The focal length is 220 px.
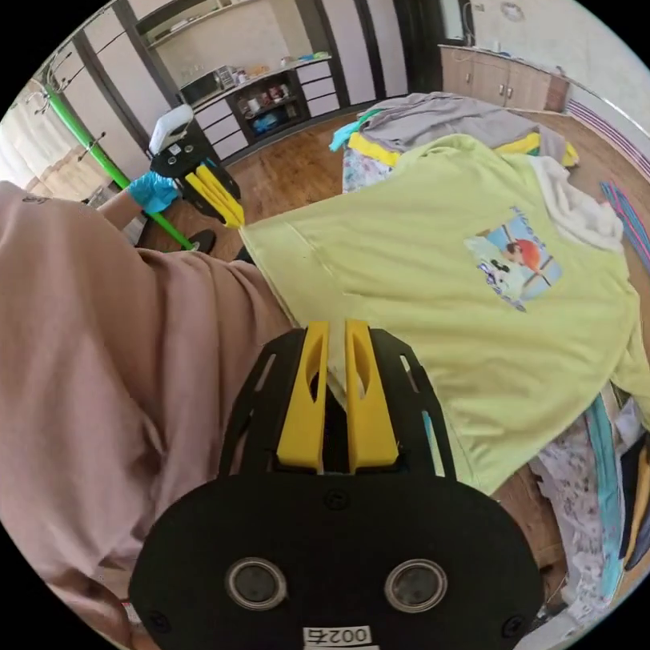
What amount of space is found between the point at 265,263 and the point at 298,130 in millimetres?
3510

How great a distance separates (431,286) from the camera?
13.52 inches

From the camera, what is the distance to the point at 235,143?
239.7 centimetres

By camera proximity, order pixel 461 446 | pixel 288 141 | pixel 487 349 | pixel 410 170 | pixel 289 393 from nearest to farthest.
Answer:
pixel 289 393 → pixel 461 446 → pixel 487 349 → pixel 410 170 → pixel 288 141

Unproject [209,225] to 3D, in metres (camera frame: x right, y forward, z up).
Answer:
(-1.179, 1.965, 0.999)

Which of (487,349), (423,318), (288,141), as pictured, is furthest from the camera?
(288,141)

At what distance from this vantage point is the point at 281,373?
85 mm

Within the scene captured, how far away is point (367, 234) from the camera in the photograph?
355mm

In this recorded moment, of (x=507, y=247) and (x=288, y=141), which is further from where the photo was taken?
(x=288, y=141)

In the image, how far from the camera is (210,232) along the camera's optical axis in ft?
5.95

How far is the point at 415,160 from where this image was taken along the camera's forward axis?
1.532 feet

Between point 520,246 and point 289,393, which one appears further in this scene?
point 520,246

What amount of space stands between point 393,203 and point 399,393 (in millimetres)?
445

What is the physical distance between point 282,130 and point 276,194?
1.73m

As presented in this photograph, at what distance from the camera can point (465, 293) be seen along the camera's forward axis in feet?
1.11

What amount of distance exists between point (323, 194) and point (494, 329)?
5.677ft

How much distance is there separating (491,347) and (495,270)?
17.8 cm

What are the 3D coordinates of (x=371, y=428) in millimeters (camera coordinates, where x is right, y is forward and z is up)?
(15, 66, -33)

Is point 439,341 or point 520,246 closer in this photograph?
point 439,341

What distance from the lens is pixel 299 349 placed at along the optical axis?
0.10 metres

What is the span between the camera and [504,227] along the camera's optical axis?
0.36 meters

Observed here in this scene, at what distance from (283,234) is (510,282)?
1.380 feet

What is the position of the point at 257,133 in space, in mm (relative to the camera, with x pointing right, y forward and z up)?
(-995, 2395, 2697)
